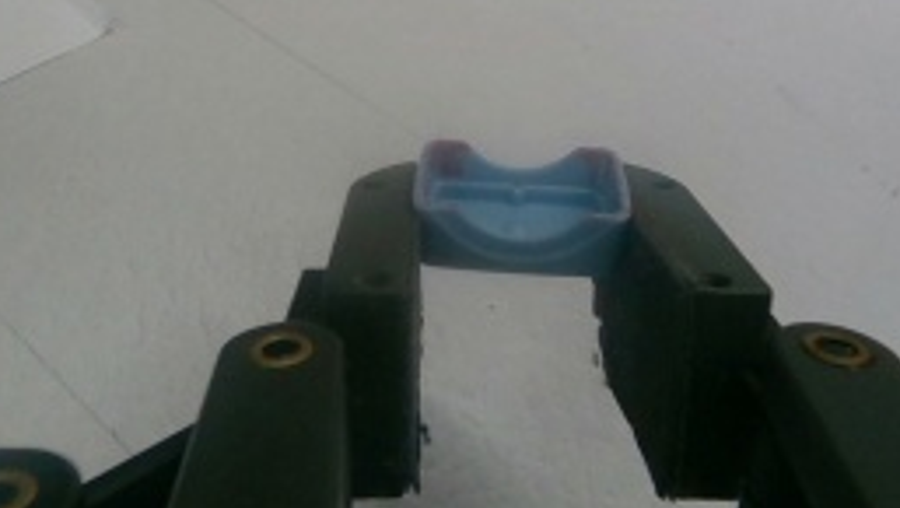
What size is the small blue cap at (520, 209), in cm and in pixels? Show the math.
True size ≈ 2.3 cm
Opposite edges: (414, 204), (627, 215)
Size in the image = √((627 − 414)² + (215 − 204)²) = 213 px
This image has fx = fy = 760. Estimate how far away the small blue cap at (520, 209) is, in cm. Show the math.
Distance = focal length × true size ÷ size in the image = 760 × 2.3 ÷ 213 = 8.2 cm
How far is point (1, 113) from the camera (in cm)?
17.3
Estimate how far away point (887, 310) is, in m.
0.163
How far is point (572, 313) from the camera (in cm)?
15.5
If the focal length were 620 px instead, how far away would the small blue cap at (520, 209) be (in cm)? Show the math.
Distance = focal length × true size ÷ size in the image = 620 × 2.3 ÷ 213 = 6.7 cm
